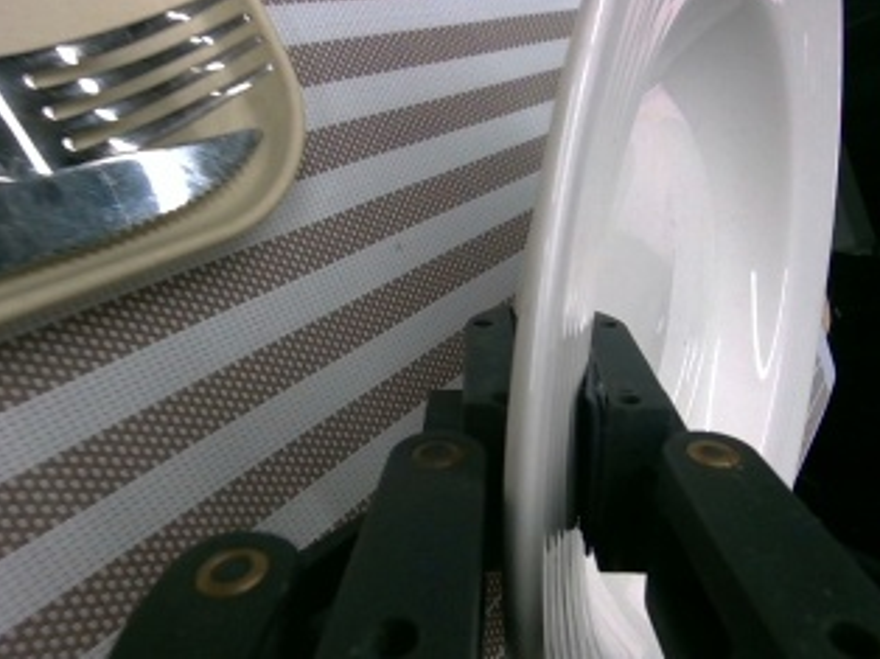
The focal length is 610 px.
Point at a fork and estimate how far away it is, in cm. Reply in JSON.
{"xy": [9, 119], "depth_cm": 11.4}
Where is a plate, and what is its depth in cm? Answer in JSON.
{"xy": [676, 245], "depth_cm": 18.4}
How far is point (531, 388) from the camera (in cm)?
7.0
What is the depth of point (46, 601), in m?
0.11
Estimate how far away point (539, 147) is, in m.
0.23
